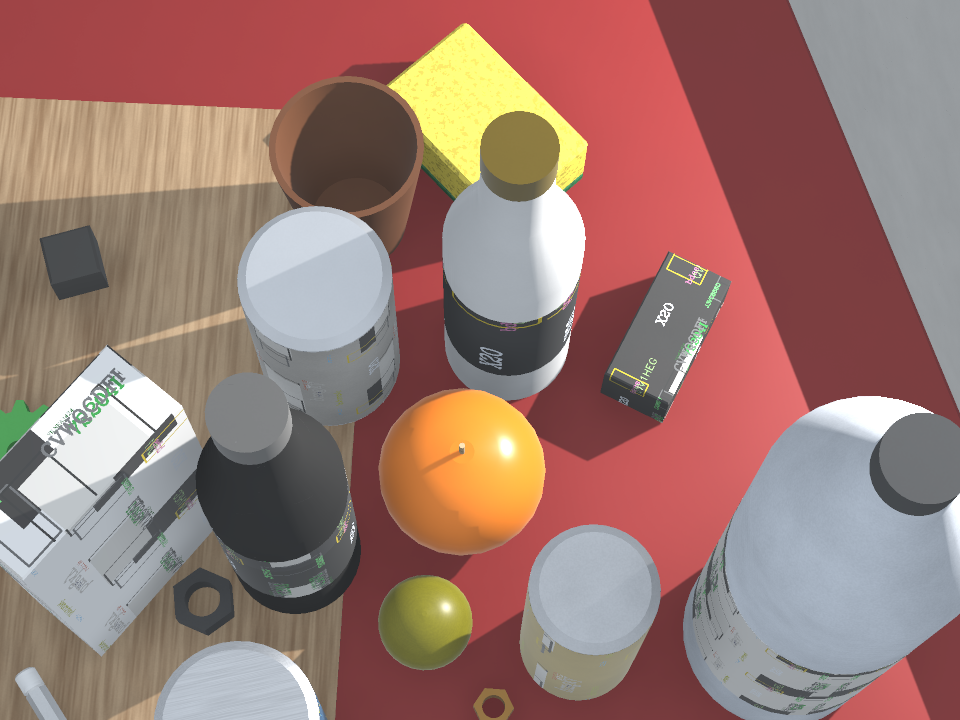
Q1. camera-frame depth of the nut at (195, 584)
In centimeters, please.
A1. 91.9 centimeters.

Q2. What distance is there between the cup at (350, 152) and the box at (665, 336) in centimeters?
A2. 17.7 centimeters.

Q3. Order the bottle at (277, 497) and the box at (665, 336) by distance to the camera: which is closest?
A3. The bottle.

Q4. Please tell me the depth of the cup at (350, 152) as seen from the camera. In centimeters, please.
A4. 96.6 centimeters.

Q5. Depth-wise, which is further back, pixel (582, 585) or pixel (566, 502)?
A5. Pixel (566, 502).

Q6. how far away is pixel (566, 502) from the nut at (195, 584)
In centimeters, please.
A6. 17.7 centimeters.

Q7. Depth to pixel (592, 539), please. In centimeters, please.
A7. 80.2 centimeters.

